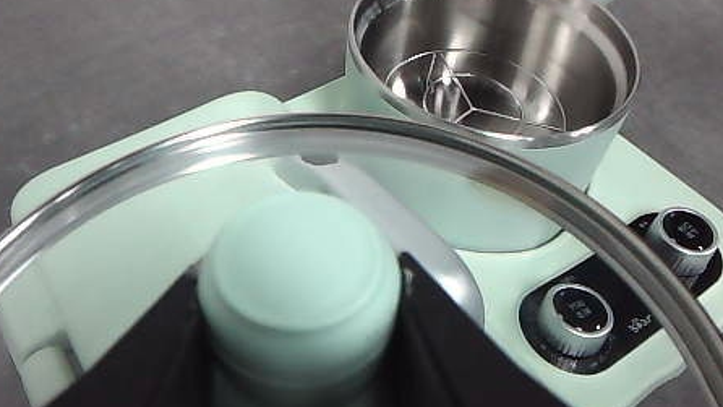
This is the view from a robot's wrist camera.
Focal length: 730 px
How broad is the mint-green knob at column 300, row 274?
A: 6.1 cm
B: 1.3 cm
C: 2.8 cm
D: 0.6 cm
C: 2.8 cm
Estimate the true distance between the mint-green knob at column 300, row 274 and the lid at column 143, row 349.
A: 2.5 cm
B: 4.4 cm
A: 2.5 cm
